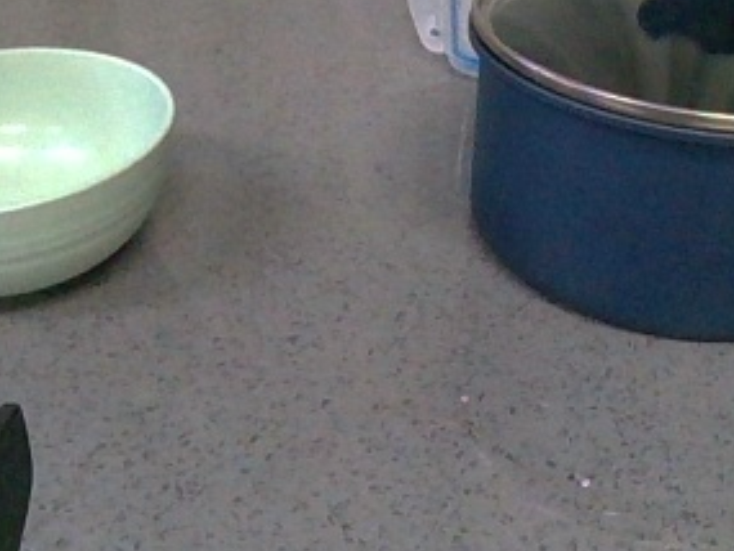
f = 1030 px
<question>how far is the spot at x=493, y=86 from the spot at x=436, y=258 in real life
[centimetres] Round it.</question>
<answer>about 8 centimeters</answer>
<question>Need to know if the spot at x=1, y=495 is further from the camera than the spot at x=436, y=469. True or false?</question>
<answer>false</answer>
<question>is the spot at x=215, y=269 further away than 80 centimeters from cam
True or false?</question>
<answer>false</answer>
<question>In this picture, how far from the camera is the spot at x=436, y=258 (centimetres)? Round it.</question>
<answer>about 41 centimeters</answer>
